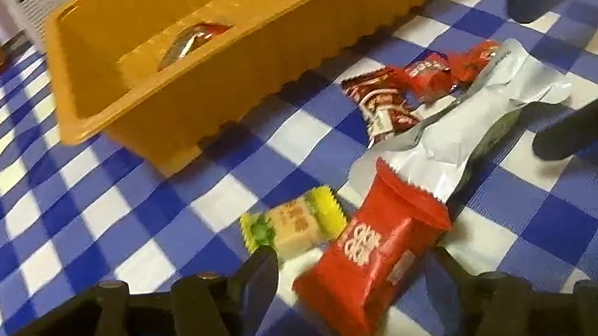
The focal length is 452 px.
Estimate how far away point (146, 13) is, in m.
0.34
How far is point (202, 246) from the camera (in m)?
0.21
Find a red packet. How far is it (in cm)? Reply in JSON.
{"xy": [366, 277], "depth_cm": 15.4}
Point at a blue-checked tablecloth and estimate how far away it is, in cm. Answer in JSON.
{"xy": [63, 210], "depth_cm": 23.6}
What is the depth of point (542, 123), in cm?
21.5
